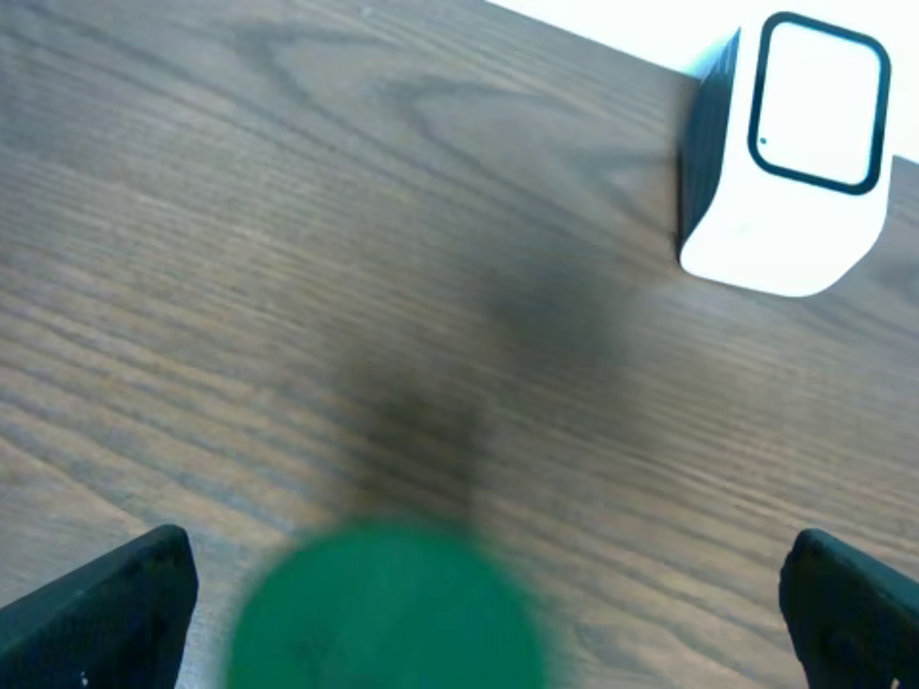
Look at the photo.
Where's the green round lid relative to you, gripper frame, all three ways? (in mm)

left 38 mm / down 126 mm / forward 100 mm

